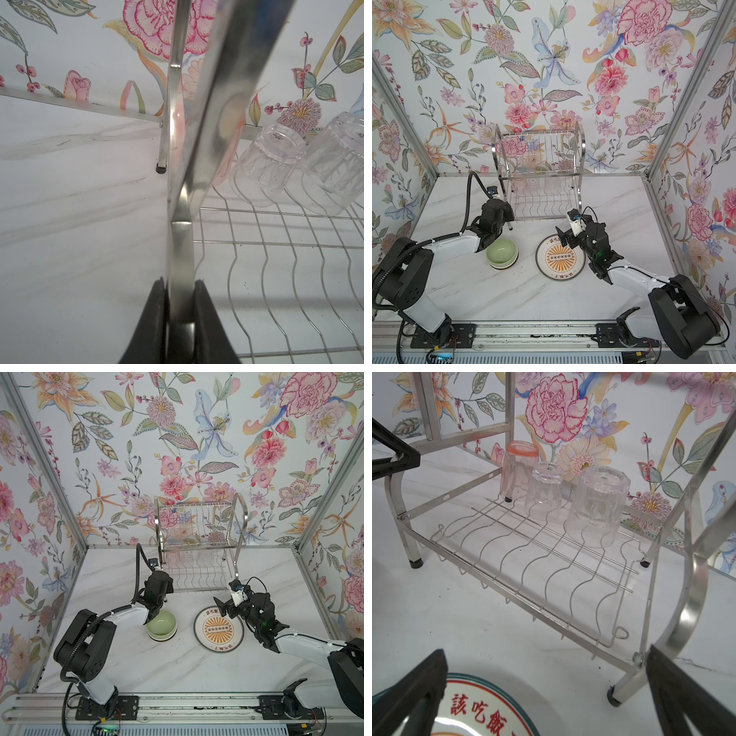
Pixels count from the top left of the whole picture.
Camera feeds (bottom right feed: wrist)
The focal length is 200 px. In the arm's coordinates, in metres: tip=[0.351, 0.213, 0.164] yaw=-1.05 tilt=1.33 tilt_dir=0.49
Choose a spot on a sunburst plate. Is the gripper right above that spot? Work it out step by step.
Sunburst plate: pixel (481, 712)
Where the gripper would land: (522, 722)
Error right in the picture ≈ -0.035 m
Error up in the picture ≈ 0.007 m
Picture right, in the arm's axes = (cos(yaw), sin(yaw)) = (cos(-1.05), sin(-1.05)) = (0.498, -0.867)
Picture up, in the arm's axes = (-sin(yaw), cos(yaw)) = (0.867, 0.498)
Move = error right * picture right + error up * picture up = -0.035 * (0.498, -0.867) + 0.007 * (0.867, 0.498) = (-0.011, 0.034) m
New position = tip + move = (0.351, 0.213) + (-0.011, 0.034) = (0.340, 0.247) m
Length of the move = sqrt((-0.011)^2 + 0.034^2) = 0.036 m
Lined up (within 0.02 m)? 0.036 >= 0.02, so no
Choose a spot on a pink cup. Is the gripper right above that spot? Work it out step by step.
Pink cup: pixel (518, 470)
Where the gripper would land: (522, 722)
Error right in the picture ≈ -0.036 m
Error up in the picture ≈ 0.302 m
Picture right, in the arm's axes = (cos(yaw), sin(yaw)) = (cos(-1.05), sin(-1.05)) = (0.498, -0.867)
Picture up, in the arm's axes = (-sin(yaw), cos(yaw)) = (0.867, 0.498)
Move = error right * picture right + error up * picture up = -0.036 * (0.498, -0.867) + 0.302 * (0.867, 0.498) = (0.244, 0.182) m
New position = tip + move = (0.351, 0.213) + (0.244, 0.182) = (0.595, 0.395) m
Length of the move = sqrt(0.244^2 + 0.182^2) = 0.304 m
Lined up (within 0.02 m)? 0.304 >= 0.02, so no
